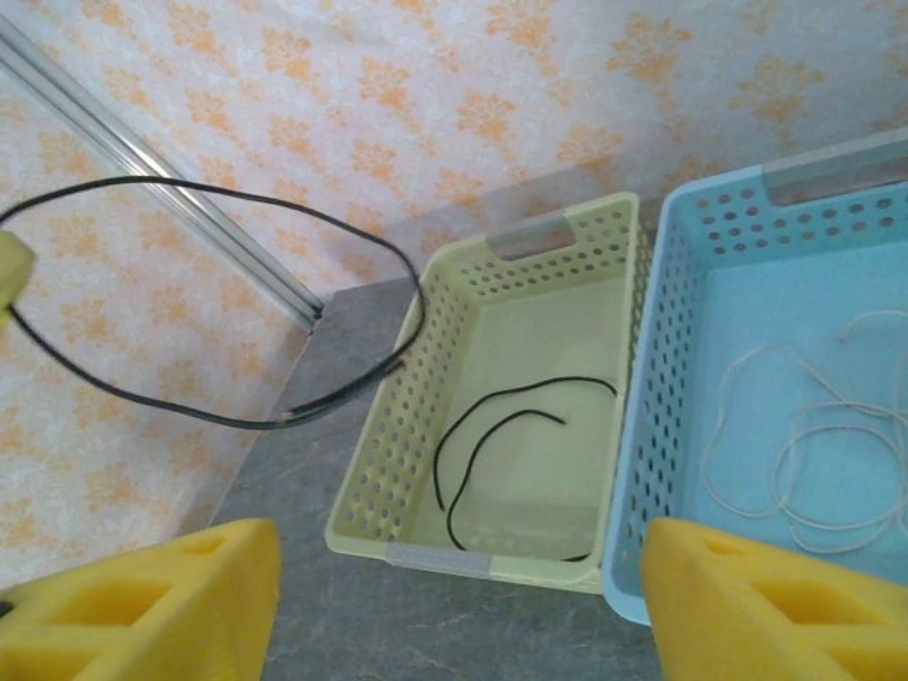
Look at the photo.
### Is the blue basket at (773, 254) at a distance of less than 0.24 m from the tips of the gripper fingers? Return a boolean.
False

